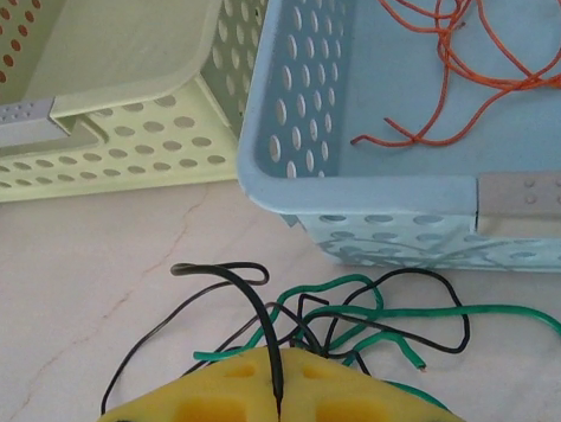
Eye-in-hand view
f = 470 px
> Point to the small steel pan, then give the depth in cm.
Not in view.
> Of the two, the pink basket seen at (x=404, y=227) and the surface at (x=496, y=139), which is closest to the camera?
Pink basket not found.
